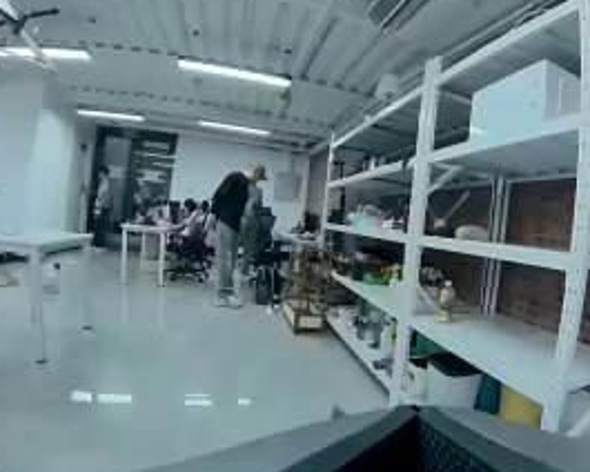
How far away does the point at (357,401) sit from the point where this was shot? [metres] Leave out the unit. 1.831
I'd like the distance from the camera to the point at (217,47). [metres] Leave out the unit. 3.742
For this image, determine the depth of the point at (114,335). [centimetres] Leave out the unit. 268.5
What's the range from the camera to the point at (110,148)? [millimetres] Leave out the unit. 6221
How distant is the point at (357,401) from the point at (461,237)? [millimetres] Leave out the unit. 1168
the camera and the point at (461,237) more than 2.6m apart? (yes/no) No.
